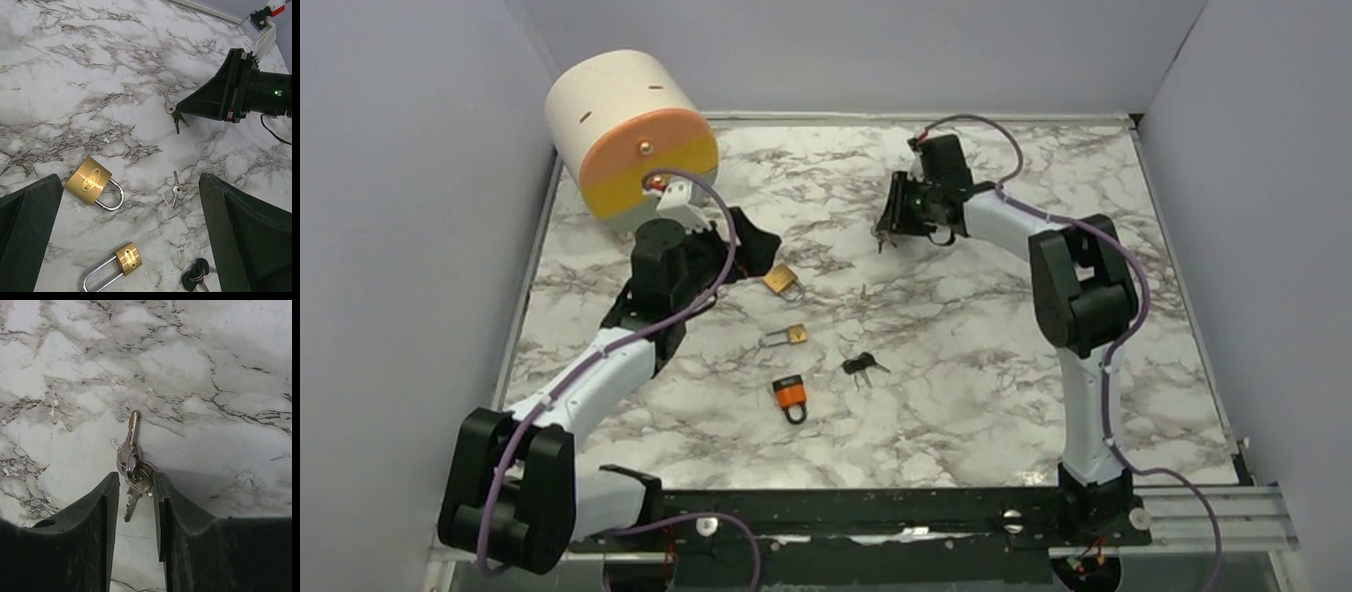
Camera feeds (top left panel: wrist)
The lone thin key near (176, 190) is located 224 millimeters from the end effector's fingertips.
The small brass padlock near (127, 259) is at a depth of 280 millimeters.
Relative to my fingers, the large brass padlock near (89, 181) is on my left.
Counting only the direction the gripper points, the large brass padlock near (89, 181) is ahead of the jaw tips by 70 millimeters.
